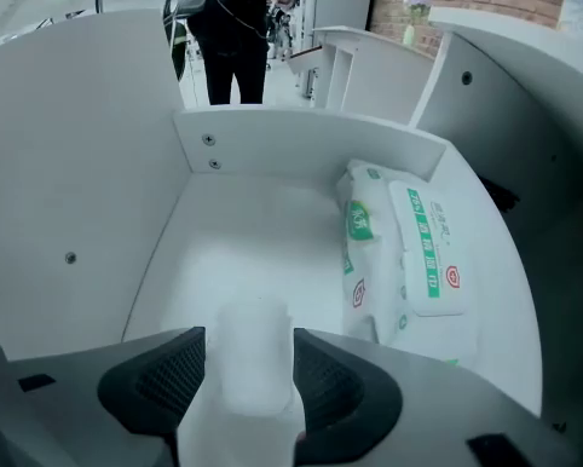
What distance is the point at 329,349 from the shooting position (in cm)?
7.2

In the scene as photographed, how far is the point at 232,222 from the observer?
0.561ft

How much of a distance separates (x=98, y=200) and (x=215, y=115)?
0.123 metres

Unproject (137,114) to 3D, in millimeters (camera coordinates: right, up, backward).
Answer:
(-113, 94, -94)

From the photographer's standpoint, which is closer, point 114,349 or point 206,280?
point 114,349

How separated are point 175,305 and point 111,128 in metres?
0.145

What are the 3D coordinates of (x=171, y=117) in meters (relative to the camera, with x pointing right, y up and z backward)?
(-0.110, 0.114, -0.134)

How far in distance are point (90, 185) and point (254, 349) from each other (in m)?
0.162

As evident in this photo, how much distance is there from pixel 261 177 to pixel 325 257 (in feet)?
0.367

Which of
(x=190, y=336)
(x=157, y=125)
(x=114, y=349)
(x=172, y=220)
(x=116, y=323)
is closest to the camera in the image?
(x=114, y=349)

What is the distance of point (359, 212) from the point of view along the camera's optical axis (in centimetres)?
13.3

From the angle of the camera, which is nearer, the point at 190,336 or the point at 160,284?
the point at 190,336

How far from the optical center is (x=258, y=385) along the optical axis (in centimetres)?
11.1

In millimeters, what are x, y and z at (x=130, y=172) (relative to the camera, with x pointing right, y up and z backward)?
(-119, 48, -101)

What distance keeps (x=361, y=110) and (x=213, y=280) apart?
30.53 inches

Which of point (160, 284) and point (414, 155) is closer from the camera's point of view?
point (160, 284)

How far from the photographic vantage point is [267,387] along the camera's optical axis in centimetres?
11.1

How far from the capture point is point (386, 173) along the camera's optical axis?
0.149m

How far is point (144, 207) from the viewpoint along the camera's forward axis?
124mm

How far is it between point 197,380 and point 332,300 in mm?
113

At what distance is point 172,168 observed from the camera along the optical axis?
0.506ft

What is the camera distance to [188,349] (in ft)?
0.220

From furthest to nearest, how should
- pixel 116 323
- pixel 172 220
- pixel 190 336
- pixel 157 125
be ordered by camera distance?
1. pixel 172 220
2. pixel 157 125
3. pixel 116 323
4. pixel 190 336
